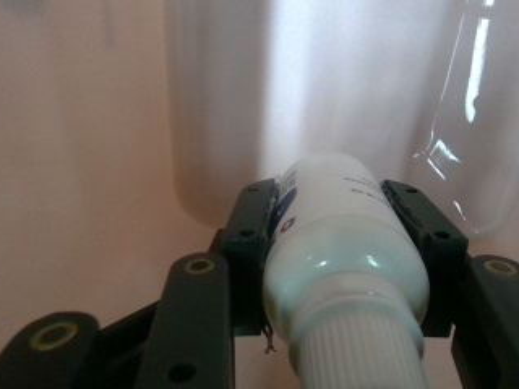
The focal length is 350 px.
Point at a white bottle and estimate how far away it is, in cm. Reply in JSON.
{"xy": [347, 287], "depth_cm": 6.1}
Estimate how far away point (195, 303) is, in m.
0.061
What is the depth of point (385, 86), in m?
0.129
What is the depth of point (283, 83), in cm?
12.9
